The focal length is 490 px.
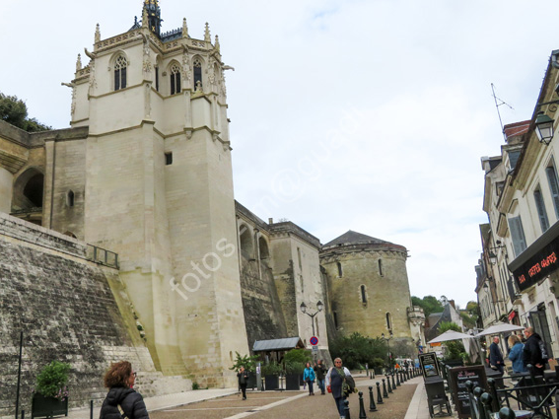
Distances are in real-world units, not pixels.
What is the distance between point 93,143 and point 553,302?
75.3ft

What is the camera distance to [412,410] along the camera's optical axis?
11013 millimetres

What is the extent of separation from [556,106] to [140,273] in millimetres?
18760

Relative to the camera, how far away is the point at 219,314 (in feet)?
79.3

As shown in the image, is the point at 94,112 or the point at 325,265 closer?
the point at 94,112

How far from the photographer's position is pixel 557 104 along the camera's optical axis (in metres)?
10.4

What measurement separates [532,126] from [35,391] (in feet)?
48.1

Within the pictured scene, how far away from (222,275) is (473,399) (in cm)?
2072

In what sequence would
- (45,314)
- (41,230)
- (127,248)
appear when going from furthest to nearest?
(127,248) > (41,230) > (45,314)

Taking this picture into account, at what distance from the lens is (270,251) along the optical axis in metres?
40.7

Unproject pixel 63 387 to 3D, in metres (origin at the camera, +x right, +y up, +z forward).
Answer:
(-6.06, -5.00, 13.47)

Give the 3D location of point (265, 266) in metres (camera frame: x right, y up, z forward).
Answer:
(-1.15, -4.66, 39.57)

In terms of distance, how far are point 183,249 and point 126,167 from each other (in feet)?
17.5

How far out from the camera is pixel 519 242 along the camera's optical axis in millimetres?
16072

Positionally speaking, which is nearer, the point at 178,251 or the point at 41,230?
the point at 41,230

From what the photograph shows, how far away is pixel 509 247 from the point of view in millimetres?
19673

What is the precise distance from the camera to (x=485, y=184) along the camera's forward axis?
2474cm

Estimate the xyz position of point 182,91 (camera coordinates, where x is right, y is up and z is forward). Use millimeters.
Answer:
(-5554, 6778, 27833)

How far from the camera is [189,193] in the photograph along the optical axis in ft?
86.0

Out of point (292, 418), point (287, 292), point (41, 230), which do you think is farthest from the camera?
point (287, 292)

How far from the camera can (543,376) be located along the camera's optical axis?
863 cm

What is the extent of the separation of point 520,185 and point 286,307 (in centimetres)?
2642

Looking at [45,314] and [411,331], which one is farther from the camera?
[411,331]
